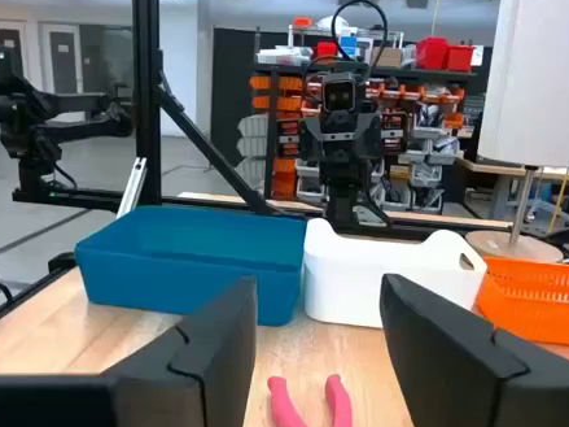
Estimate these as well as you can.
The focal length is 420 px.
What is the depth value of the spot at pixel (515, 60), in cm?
Around 56.0 centimeters.

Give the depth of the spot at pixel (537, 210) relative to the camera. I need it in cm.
About 338.8 centimeters from the camera.

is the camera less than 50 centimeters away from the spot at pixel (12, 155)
Nope

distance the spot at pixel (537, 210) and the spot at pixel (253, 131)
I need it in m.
About 2.380 meters, straight-line.

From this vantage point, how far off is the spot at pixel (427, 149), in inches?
Around 88.4 inches.

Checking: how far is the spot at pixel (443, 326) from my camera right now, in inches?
Around 3.0 inches.

